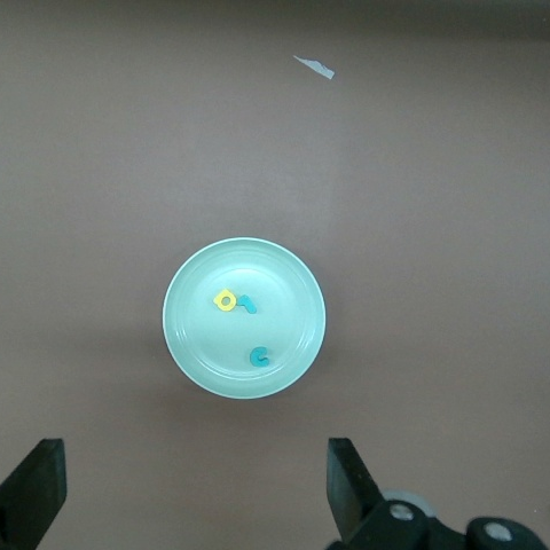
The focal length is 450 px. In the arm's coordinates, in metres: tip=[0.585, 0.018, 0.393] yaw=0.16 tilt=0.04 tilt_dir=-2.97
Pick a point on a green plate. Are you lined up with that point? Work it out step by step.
Green plate: at (243, 304)
Going straight down, the gripper lands at: (229, 302)
Offset right in the image ≈ 0.018 m
Offset up in the image ≈ -0.004 m
Image right, in the arm's axes = (cos(yaw), sin(yaw)) = (cos(0.16), sin(0.16)) = (0.987, 0.159)
Image up, in the arm's axes = (-sin(yaw), cos(yaw)) = (-0.159, 0.987)
Move = offset right × image right + offset up × image up = 0.018 × (0.987, 0.159) + (-0.004) × (-0.159, 0.987) = (0.018, -0.001) m
Goal = tip + move = (0.585, 0.018) + (0.018, -0.001) = (0.603, 0.017) m
Distance to move = √(0.018² + (-0.001)²) = 0.018 m
Lined up (within 0.02 m)? 0.018 < 0.02, so yes
